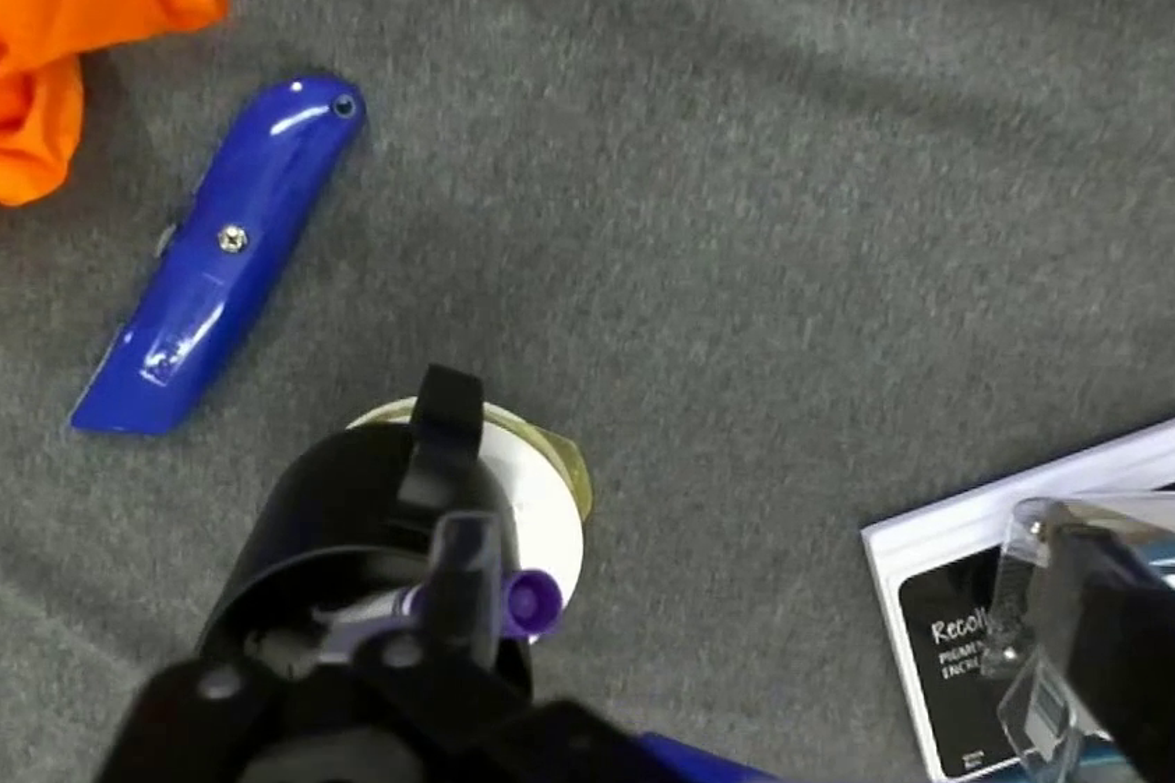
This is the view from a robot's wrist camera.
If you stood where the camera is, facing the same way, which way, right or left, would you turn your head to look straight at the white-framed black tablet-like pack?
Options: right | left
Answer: right
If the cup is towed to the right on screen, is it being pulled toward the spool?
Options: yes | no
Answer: yes
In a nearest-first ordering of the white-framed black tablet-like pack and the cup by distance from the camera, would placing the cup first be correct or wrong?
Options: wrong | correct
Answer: correct
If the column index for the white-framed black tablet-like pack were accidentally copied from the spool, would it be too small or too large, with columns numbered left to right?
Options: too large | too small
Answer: too small
